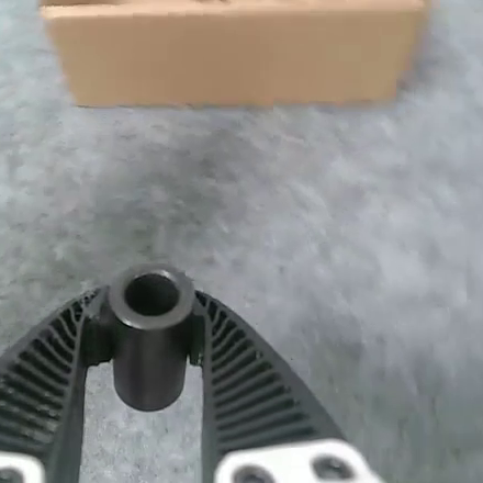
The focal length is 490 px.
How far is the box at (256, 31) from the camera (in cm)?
24.6
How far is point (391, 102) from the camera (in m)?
0.289
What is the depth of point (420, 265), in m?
0.240
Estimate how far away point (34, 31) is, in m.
0.344
